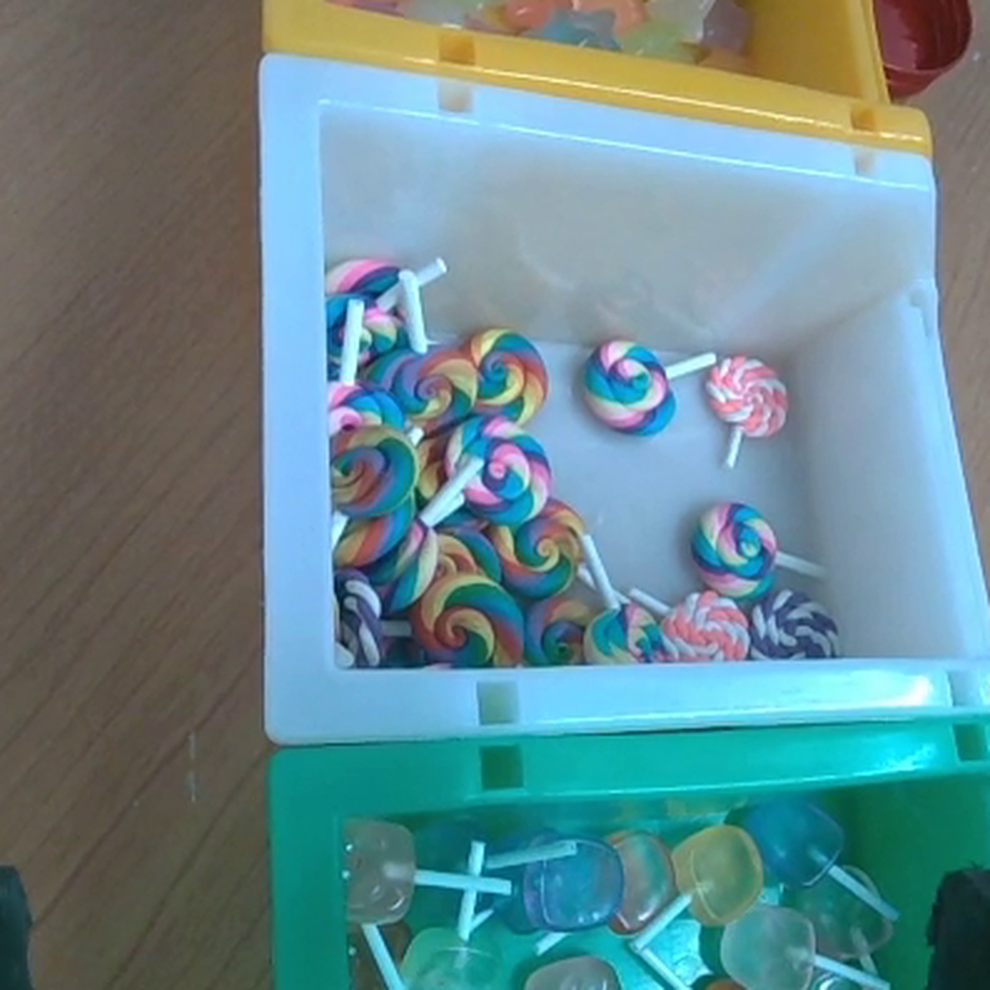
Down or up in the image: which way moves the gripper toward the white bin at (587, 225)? up
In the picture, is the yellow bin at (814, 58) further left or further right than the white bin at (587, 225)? right
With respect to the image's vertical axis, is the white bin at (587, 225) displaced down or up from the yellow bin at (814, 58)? down
